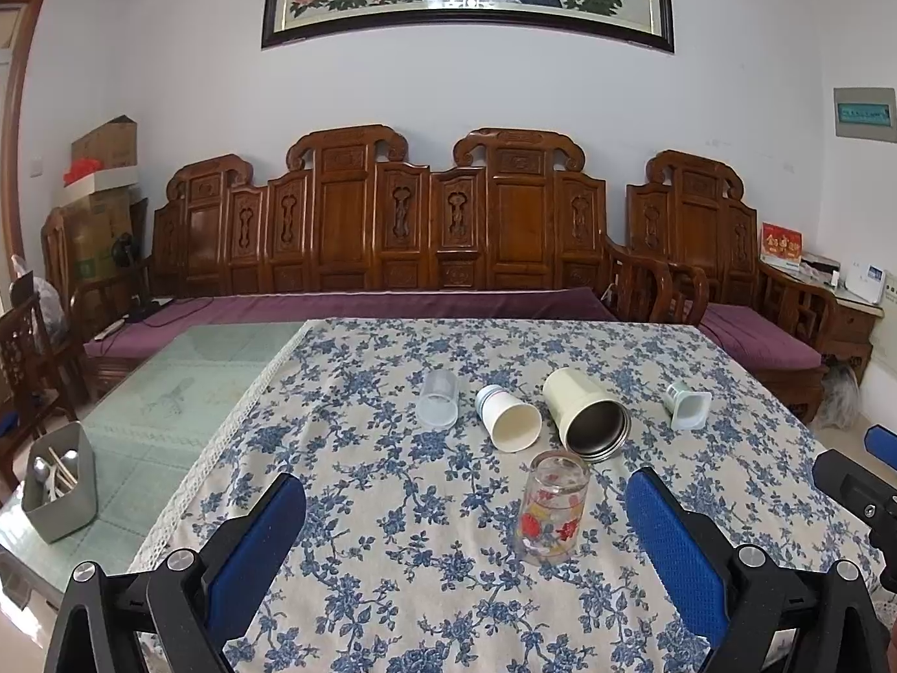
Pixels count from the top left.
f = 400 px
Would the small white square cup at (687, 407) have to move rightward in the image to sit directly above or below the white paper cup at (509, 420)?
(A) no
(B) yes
A
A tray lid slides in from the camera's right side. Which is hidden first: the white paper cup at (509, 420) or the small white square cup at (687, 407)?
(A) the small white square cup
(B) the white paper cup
A
